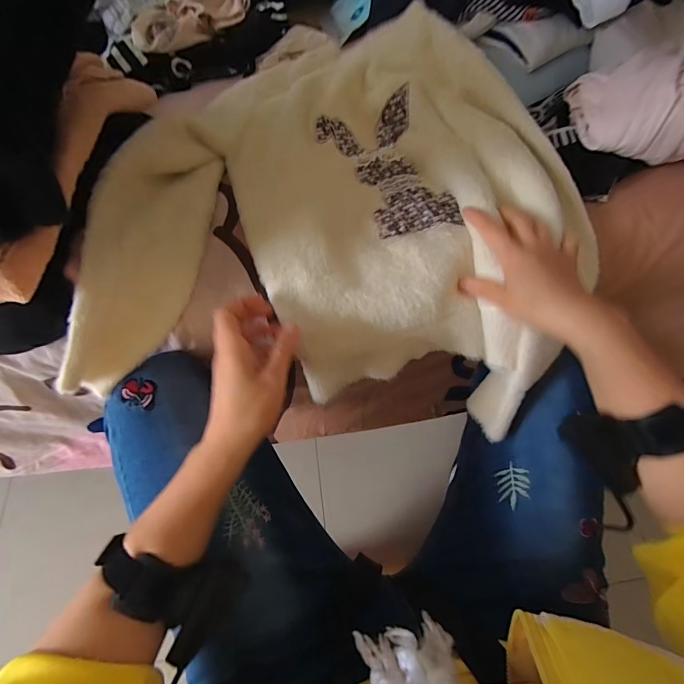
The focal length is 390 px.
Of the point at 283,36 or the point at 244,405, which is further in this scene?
the point at 283,36

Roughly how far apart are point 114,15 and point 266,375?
0.59 meters

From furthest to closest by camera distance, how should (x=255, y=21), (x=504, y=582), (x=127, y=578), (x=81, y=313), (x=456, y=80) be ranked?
(x=255, y=21) → (x=456, y=80) → (x=504, y=582) → (x=81, y=313) → (x=127, y=578)

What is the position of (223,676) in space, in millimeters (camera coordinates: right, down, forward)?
(-99, 279, 324)

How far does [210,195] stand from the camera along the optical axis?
438mm

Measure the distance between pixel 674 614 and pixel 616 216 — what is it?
391 mm

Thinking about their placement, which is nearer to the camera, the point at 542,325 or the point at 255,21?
the point at 542,325

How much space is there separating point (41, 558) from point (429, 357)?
2.690 feet

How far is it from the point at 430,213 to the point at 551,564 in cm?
37.6

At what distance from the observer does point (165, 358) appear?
1.321ft

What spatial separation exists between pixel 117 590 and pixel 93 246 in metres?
0.27

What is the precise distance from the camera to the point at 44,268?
31.7cm

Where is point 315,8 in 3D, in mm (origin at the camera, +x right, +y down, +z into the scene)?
(-48, -603, 694)

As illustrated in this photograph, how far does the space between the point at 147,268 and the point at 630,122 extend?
0.54 metres

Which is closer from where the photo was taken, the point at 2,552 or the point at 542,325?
the point at 542,325

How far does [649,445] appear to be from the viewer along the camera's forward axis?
0.31 metres

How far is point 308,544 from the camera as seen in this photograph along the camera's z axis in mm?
409

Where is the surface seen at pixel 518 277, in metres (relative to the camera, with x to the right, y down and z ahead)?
(0.168, -0.061, 0.367)

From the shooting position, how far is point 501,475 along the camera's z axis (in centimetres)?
42.5

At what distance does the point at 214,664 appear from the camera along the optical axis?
0.33 meters

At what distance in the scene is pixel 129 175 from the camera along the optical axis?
0.38 metres

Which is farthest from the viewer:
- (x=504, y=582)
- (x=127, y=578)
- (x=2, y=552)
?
(x=2, y=552)

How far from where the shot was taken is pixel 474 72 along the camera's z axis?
46.5 cm
